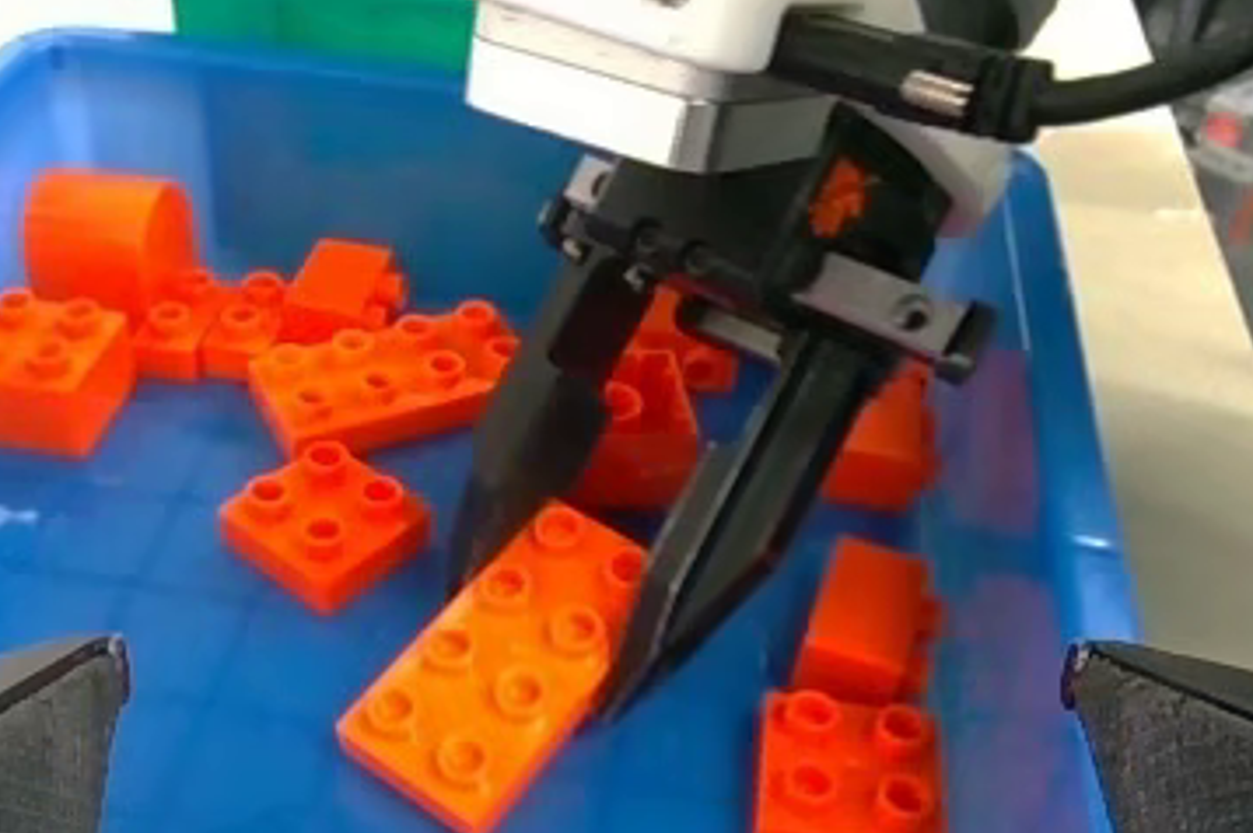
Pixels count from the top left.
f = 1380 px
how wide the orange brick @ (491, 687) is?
Close to 3.2 cm.

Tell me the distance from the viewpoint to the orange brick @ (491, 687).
I'd estimate 23.4 cm.

